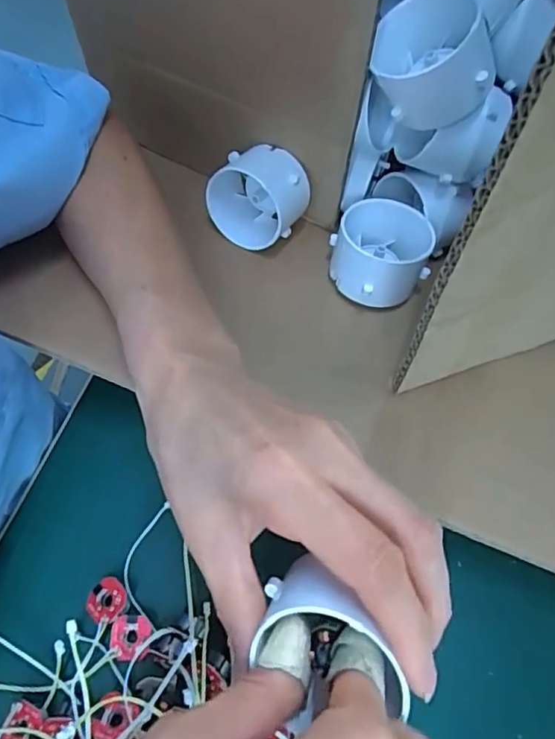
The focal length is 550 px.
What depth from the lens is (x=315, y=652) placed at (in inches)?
7.36

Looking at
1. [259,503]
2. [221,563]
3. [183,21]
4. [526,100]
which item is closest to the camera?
[526,100]

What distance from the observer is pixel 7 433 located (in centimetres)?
25.5

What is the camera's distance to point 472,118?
0.822 feet

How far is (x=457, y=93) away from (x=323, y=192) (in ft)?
0.329

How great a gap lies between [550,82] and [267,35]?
0.159m

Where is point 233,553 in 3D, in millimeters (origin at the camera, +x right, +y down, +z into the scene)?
(-16, 63, 195)

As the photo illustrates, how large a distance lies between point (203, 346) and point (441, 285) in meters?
0.100

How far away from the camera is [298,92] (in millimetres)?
265

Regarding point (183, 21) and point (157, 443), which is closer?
point (157, 443)

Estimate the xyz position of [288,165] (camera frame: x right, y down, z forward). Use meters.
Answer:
(0.006, -0.114, 0.302)

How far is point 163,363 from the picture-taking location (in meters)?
0.223

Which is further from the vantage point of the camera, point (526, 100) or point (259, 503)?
point (259, 503)

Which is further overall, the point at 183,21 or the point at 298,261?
the point at 298,261

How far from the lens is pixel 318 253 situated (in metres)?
0.329

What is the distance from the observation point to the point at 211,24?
25.1 cm

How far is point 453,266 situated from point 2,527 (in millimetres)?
275

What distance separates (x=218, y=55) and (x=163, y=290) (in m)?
0.131

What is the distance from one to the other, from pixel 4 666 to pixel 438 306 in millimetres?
270

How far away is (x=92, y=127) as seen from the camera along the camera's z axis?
268 millimetres

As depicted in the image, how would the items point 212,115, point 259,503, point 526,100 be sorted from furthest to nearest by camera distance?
point 212,115
point 259,503
point 526,100

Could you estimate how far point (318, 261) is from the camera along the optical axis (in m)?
0.325

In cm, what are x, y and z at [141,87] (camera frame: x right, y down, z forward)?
(-8.4, -17.5, 32.8)
